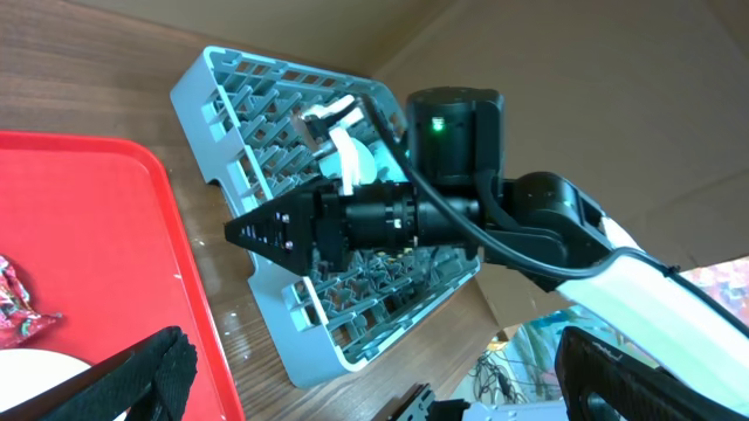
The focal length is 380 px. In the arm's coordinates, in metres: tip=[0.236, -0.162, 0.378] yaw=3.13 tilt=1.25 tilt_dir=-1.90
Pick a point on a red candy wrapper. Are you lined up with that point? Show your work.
Red candy wrapper: pixel (21, 322)
Going straight down, the gripper lands: below the image
Offset right in the image ~ -0.071 m
Offset up in the image ~ 0.091 m
Image right, in the arm's axes = (cos(yaw), sin(yaw)) = (cos(3.13), sin(3.13)) = (-1.000, 0.012)
Image up, in the arm's axes = (-sin(yaw), cos(yaw)) = (-0.012, -1.000)
Move = offset right * image right + offset up * image up = -0.071 * (-1.000, 0.012) + 0.091 * (-0.012, -1.000) = (0.070, -0.092) m
Goal = tip + move = (0.236, -0.162) + (0.070, -0.092) = (0.306, -0.254) m
Length of the move = sqrt(0.070**2 + (-0.092)**2) = 0.116 m
Lined up (within 0.02 m)? 0.116 >= 0.02, so no
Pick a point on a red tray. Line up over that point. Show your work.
Red tray: pixel (95, 244)
Going straight down, the gripper lands: below the image
Offset right in the image ~ -0.051 m
Offset up in the image ~ 0.189 m
Image right, in the arm's axes = (cos(yaw), sin(yaw)) = (cos(3.13), sin(3.13)) = (-1.000, 0.012)
Image up, in the arm's axes = (-sin(yaw), cos(yaw)) = (-0.012, -1.000)
Move = offset right * image right + offset up * image up = -0.051 * (-1.000, 0.012) + 0.189 * (-0.012, -1.000) = (0.049, -0.190) m
Goal = tip + move = (0.236, -0.162) + (0.049, -0.190) = (0.285, -0.352) m
Length of the move = sqrt(0.049**2 + (-0.190)**2) = 0.196 m
Lined up before the move (within 0.02 m)? 0.196 >= 0.02, so no
